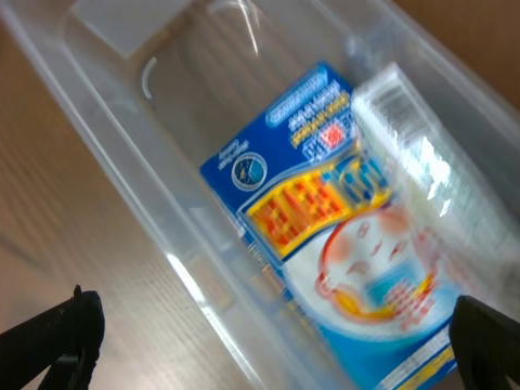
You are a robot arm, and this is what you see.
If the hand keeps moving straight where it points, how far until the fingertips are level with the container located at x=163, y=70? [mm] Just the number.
205

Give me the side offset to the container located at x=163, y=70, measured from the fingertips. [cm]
left 8.6

